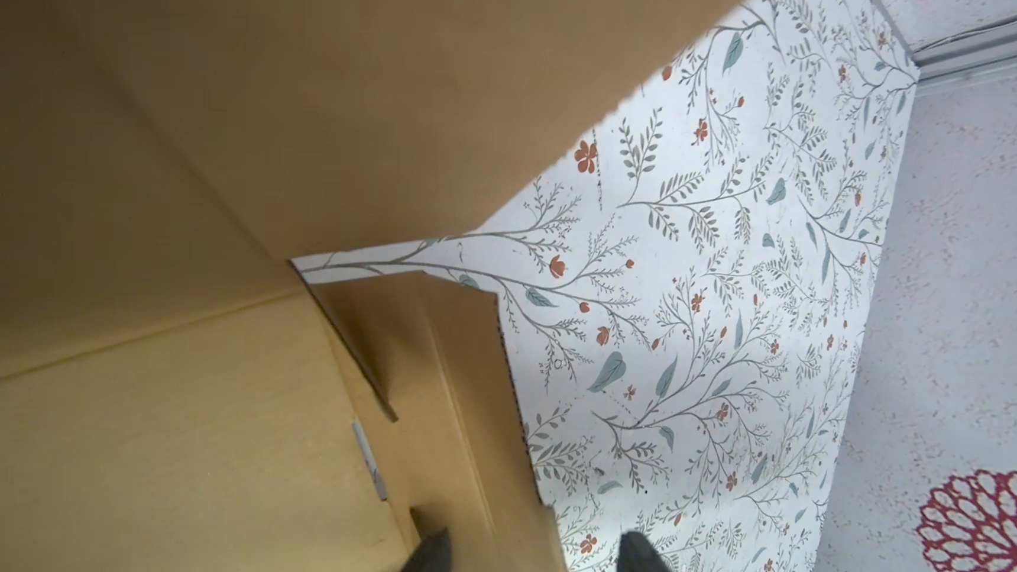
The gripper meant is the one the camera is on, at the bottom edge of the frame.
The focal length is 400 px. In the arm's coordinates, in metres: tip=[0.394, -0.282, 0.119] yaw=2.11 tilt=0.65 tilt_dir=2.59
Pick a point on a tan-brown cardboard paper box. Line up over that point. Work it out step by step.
Tan-brown cardboard paper box: pixel (195, 442)
Spot straight below the gripper: (406, 404)
Error right in the image ≈ -0.075 m
Error up in the image ≈ 0.004 m
Image right, in the arm's axes = (cos(yaw), sin(yaw)) = (cos(2.11), sin(2.11)) = (-0.513, 0.858)
Image up, in the arm's axes = (-sin(yaw), cos(yaw)) = (-0.858, -0.513)
Move = error right × image right + error up × image up = -0.075 × (-0.513, 0.858) + 0.004 × (-0.858, -0.513) = (0.035, -0.066) m
Goal = tip + move = (0.394, -0.282) + (0.035, -0.066) = (0.429, -0.348) m
Length of the move = √(0.035² + (-0.066)²) = 0.075 m
Lined up to begin with (within 0.02 m)? 0.075 ≥ 0.02, so no
